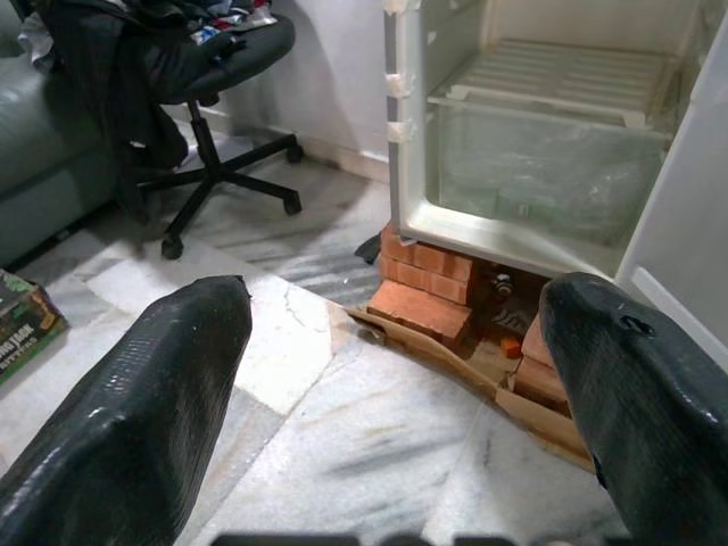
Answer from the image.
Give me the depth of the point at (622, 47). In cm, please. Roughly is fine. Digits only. 85
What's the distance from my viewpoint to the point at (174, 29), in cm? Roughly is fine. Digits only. 99
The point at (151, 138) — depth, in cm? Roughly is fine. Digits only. 101
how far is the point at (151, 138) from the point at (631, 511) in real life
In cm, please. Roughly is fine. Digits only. 112
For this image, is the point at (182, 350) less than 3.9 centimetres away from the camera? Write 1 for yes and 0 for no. 0
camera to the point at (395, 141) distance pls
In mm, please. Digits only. 814
